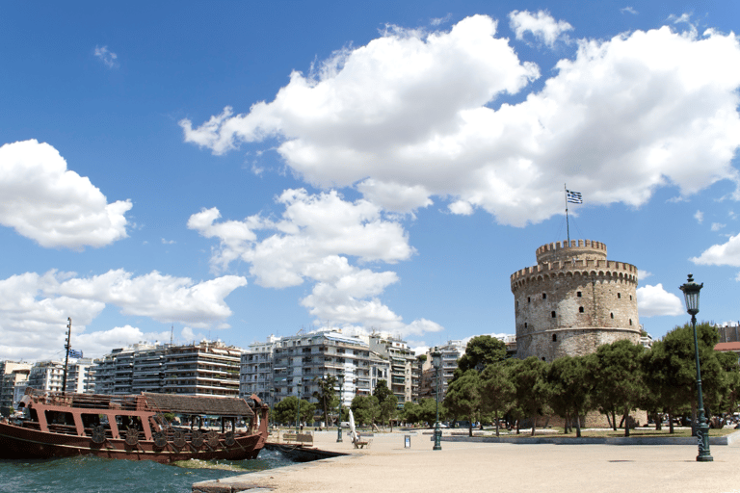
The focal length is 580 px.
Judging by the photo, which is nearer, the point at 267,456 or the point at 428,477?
the point at 428,477

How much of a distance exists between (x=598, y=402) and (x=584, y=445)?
7.48m

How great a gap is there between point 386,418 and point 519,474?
2529 inches

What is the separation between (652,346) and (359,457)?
19813 mm

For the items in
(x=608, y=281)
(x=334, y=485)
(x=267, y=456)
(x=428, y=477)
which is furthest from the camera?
(x=608, y=281)

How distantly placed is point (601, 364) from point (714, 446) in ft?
37.4

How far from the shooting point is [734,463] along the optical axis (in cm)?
1572

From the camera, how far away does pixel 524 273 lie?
2443 inches

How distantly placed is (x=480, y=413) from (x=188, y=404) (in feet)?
79.7

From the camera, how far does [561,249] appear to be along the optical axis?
61.3m

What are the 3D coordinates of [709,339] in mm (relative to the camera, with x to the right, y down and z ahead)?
(18421, 5043, 31438)

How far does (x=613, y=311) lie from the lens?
57.9 meters

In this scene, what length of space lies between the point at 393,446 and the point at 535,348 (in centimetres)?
3144

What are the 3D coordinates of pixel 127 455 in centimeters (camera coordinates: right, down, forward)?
(-1293, 1119, 3094)

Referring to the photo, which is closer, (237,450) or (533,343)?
(237,450)

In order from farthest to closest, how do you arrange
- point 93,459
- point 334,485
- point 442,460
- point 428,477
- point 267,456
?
point 267,456 → point 93,459 → point 442,460 → point 428,477 → point 334,485

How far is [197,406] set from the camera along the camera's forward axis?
1331 inches

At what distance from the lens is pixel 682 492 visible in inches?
399

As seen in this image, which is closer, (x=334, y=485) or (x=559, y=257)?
(x=334, y=485)

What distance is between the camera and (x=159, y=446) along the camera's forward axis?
31578 mm

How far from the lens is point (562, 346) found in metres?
57.8

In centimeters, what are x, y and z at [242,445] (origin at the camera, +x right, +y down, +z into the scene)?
(-770, 1200, 3497)

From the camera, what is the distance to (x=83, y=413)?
32.3 meters
